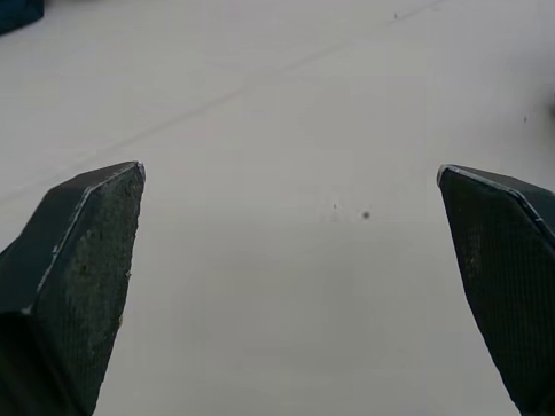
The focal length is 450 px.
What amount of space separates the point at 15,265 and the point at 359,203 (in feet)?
0.473

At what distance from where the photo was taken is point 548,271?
0.064 metres

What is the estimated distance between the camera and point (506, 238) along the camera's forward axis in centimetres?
7.3

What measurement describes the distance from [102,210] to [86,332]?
0.020 metres

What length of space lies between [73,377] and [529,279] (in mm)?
69

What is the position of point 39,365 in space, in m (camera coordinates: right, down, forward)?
(-0.032, 0.021, 0.060)

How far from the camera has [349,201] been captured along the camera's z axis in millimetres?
189

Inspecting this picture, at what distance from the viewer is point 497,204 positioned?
0.076 metres

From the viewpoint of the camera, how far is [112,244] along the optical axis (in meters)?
0.079

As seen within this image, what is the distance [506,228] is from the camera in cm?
7.3

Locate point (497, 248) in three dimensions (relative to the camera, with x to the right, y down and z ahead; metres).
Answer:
(0.037, 0.007, 0.076)

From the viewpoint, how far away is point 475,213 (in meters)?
0.084

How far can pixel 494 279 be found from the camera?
76mm

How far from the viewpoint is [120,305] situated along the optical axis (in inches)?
3.35

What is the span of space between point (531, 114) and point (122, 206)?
0.204 meters

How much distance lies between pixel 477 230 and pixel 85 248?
67 mm

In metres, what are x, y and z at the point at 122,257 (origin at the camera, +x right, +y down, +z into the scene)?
(-0.029, 0.009, 0.084)
